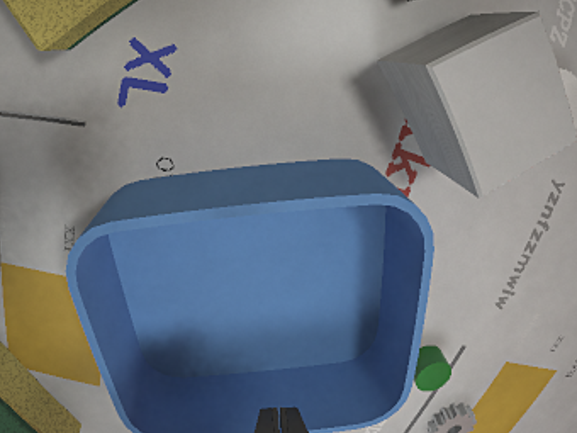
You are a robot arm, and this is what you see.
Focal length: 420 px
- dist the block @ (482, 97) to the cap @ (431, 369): 16.9cm.
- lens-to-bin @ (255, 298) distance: 22.3cm.
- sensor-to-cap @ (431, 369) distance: 24.0cm.
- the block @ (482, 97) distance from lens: 14.2cm.
